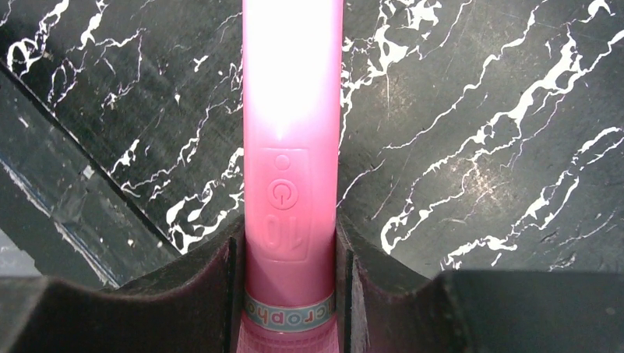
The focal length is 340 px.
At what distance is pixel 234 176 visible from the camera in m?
0.279

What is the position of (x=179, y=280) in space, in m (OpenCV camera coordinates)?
(-0.030, 0.024, 0.076)

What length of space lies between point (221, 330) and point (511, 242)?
9.24 inches

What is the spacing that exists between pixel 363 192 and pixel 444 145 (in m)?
0.069

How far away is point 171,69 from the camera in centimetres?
27.7

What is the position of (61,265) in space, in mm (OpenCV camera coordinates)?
(-241, 85, 317)

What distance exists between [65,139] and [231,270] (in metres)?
0.289

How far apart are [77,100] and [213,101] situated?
0.129 metres

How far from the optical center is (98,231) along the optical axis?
0.307m

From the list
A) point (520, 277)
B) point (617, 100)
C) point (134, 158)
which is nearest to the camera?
point (520, 277)

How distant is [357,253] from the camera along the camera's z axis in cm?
9.5

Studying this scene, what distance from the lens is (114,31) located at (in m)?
0.282

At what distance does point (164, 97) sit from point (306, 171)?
0.222m

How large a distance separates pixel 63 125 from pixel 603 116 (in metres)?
0.430

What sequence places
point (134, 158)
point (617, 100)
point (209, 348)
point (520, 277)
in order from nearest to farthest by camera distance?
point (520, 277) < point (209, 348) < point (617, 100) < point (134, 158)

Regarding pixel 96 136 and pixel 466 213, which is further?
pixel 96 136

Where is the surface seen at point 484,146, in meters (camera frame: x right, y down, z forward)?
(0.125, -0.022, 0.246)

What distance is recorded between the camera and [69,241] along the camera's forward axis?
313 mm

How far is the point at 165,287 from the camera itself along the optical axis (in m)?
0.070

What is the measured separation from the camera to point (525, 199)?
0.245 meters

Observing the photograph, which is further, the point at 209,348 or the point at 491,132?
the point at 491,132

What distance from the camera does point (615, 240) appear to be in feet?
0.783

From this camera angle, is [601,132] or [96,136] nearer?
[601,132]
